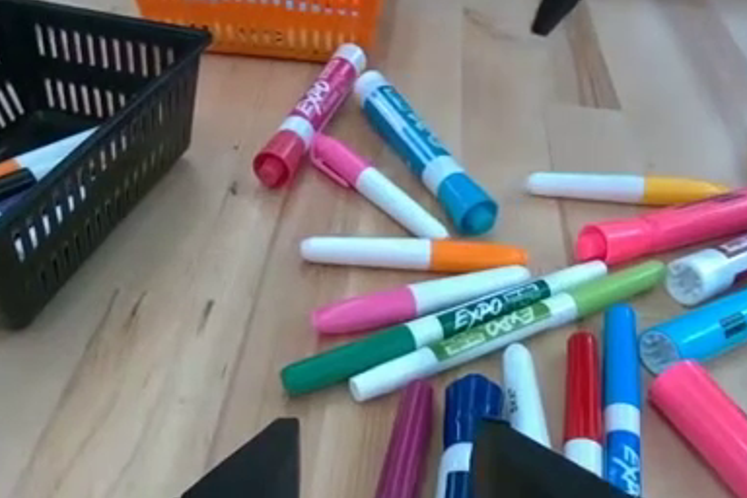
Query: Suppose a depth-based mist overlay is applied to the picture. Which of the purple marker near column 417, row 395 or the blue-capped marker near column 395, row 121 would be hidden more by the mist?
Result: the blue-capped marker
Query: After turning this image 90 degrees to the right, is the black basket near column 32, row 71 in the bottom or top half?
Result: top
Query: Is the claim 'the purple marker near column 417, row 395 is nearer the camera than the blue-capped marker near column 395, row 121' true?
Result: yes
